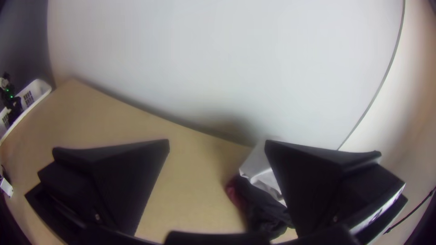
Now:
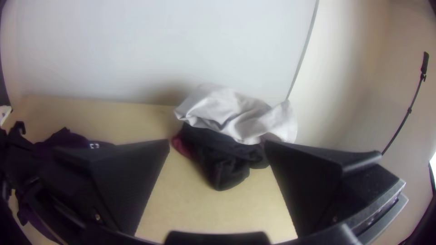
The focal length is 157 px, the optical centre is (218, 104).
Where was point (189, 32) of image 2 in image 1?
[266, 69]
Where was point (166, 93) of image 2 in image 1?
[226, 122]
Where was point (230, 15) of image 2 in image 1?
[311, 60]
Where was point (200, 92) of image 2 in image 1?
hidden
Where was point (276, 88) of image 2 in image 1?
[331, 140]
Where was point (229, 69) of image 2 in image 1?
[295, 114]
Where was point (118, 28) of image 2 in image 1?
[186, 43]
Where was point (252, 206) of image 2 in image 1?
out of view
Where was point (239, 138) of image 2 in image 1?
hidden
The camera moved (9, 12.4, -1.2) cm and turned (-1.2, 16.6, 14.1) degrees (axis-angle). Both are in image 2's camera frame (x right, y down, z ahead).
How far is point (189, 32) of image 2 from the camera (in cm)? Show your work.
Same point in image 1: (266, 69)
Lens distortion: too large to triangulate
Depth ~ 54.4 cm
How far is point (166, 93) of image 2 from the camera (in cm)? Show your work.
Same point in image 1: (226, 122)
Lens distortion: small
Corrected for the turn = (226, 122) rotated by (1.2, -16.6, -14.1) degrees = (184, 122)
Parallax in y = 122 - 93 = 29 px
Pixels from centre = 122 - 104 = 18 px
Depth = (focal length * move down - pixels from centre * move ahead) / parallax = (157 * 12.4 - 18 * (-1.2)) / 29 = (1946.8 - (-21.6)) / 29 = 1968.4 / 29 = 67.9 cm
